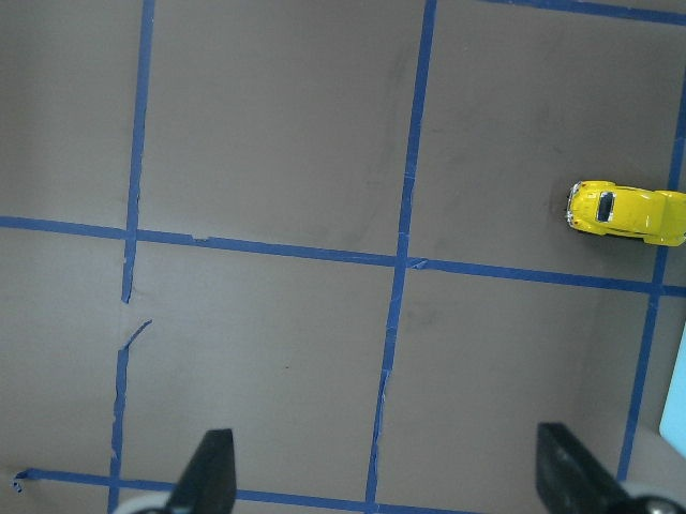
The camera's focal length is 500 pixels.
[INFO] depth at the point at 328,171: 45 cm.
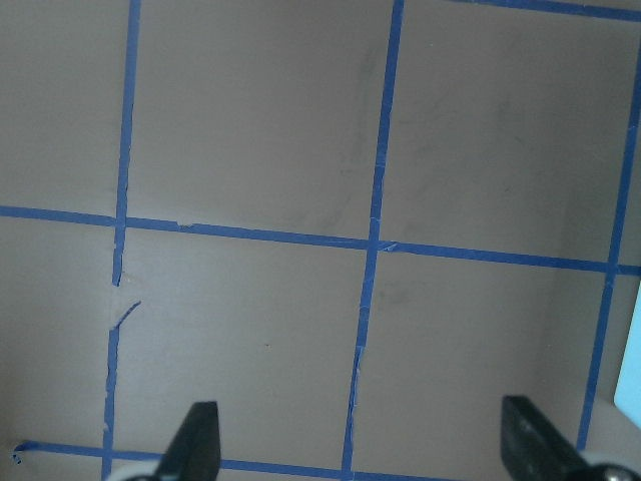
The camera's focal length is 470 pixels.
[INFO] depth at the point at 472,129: 45 cm.
